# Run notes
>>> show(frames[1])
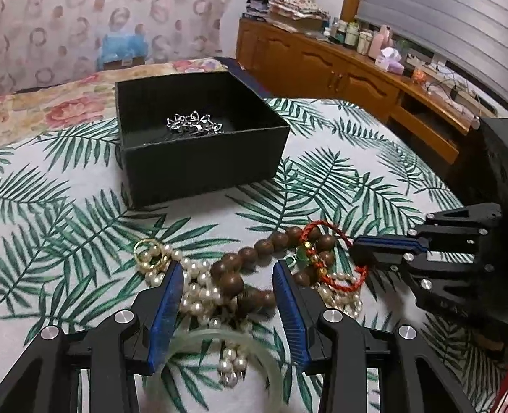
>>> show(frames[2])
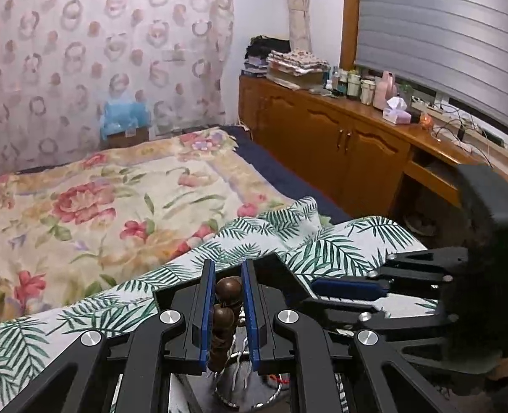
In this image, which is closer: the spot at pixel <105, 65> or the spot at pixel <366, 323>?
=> The spot at pixel <366, 323>
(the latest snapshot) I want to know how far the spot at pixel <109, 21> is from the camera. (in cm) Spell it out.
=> One hundred twenty-one centimetres
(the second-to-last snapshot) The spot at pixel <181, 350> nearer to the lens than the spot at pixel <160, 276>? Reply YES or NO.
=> YES
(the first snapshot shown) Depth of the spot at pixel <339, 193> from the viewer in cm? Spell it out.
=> Twenty-four centimetres
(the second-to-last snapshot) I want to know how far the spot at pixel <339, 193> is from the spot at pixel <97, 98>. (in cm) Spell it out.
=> One hundred six centimetres
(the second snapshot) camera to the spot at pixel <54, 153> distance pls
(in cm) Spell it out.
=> One hundred forty-five centimetres
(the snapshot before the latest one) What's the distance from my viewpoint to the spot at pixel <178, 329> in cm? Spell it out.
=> Thirteen centimetres
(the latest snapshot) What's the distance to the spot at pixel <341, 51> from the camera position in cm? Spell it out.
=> One hundred fifty-seven centimetres
